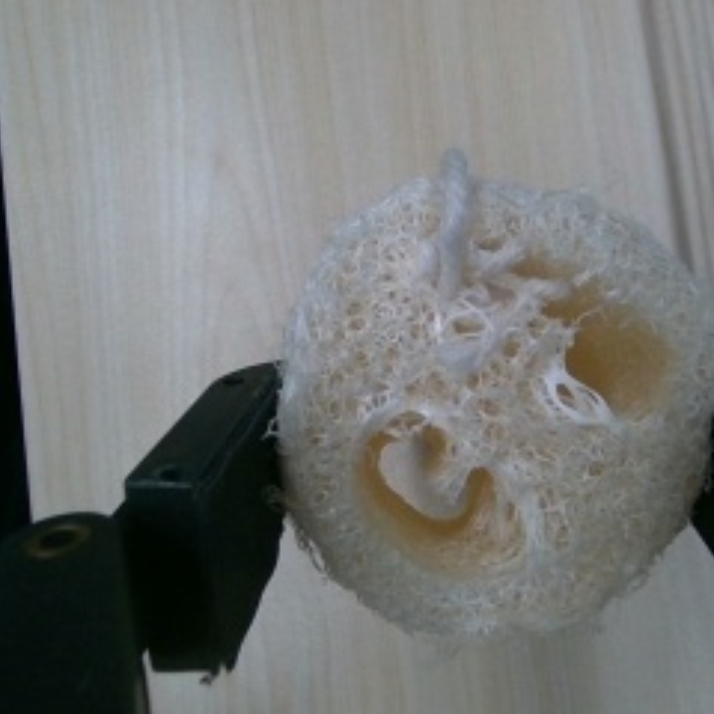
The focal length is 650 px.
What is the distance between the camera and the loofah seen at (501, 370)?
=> I'd estimate 2.7 inches.
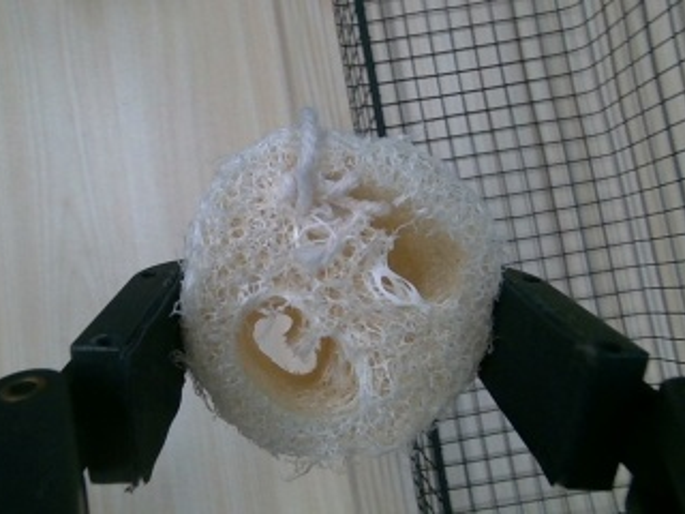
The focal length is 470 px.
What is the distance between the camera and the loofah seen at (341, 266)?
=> I'd estimate 2.7 inches.
